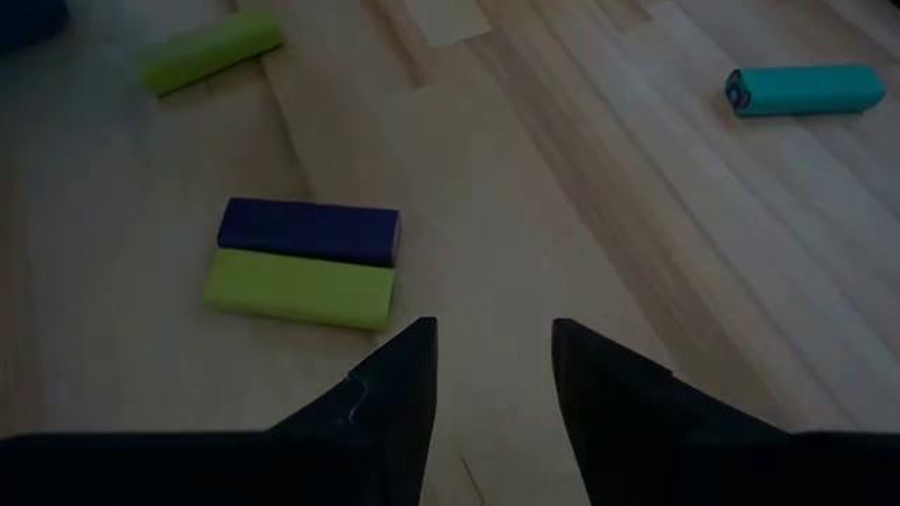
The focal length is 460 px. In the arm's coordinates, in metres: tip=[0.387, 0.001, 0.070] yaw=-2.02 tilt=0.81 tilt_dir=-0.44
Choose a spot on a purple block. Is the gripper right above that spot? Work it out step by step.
Purple block: at (310, 229)
Spot straight below the gripper: (483, 390)
Gap right in the picture ≈ -0.073 m
Gap up in the picture ≈ 0.064 m
Picture right, in the arm's axes = (cos(yaw), sin(yaw)) = (cos(-2.02), sin(-2.02)) = (-0.434, -0.901)
Picture up, in the arm's axes = (-sin(yaw), cos(yaw)) = (0.901, -0.434)
Move = gap right · picture right + gap up · picture up = -0.073 · (-0.434, -0.901) + 0.064 · (0.901, -0.434) = (0.089, 0.038) m
Goal = tip + move = (0.387, 0.001) + (0.089, 0.038) = (0.476, 0.039) m
Length of the move = √(0.089² + 0.038²) = 0.097 m
Lined up (within 0.02 m)? 0.097 ≥ 0.02, so no
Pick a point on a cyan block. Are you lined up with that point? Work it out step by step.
Cyan block: at (805, 92)
Spot straight below the gripper: (483, 390)
Gap right in the picture ≈ 0.175 m
Gap up in the picture ≈ 0.153 m
Picture right, in the arm's axes = (cos(yaw), sin(yaw)) = (cos(-2.02), sin(-2.02)) = (-0.434, -0.901)
Picture up, in the arm's axes = (-sin(yaw), cos(yaw)) = (0.901, -0.434)
Move = gap right · picture right + gap up · picture up = 0.175 · (-0.434, -0.901) + 0.153 · (0.901, -0.434) = (0.062, -0.224) m
Goal = tip + move = (0.387, 0.001) + (0.062, -0.224) = (0.449, -0.223) m
Length of the move = √(0.062² + (-0.224)²) = 0.232 m
Lined up (within 0.02 m)? 0.232 ≥ 0.02, so no
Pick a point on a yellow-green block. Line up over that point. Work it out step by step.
Yellow-green block: at (298, 287)
Spot straight below the gripper: (483, 390)
Gap right in the picture ≈ -0.074 m
Gap up in the picture ≈ 0.038 m
Picture right, in the arm's axes = (cos(yaw), sin(yaw)) = (cos(-2.02), sin(-2.02)) = (-0.434, -0.901)
Picture up, in the arm's axes = (-sin(yaw), cos(yaw)) = (0.901, -0.434)
Move = gap right · picture right + gap up · picture up = -0.074 · (-0.434, -0.901) + 0.038 · (0.901, -0.434) = (0.066, 0.050) m
Goal = tip + move = (0.387, 0.001) + (0.066, 0.050) = (0.453, 0.051) m
Length of the move = √(0.066² + 0.050²) = 0.083 m
Lined up before the move (within 0.02 m)? 0.083 ≥ 0.02, so no
